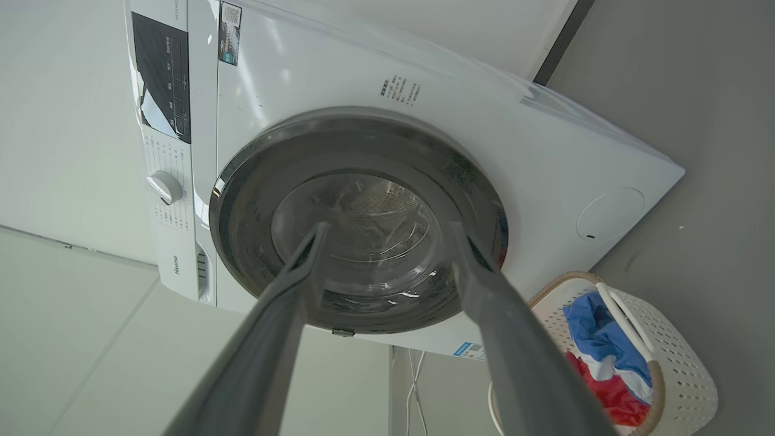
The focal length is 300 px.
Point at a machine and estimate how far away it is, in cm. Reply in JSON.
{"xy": [318, 120], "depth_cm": 35.9}
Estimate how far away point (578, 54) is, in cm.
80.7
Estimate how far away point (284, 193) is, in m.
0.460
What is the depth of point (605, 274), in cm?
56.4
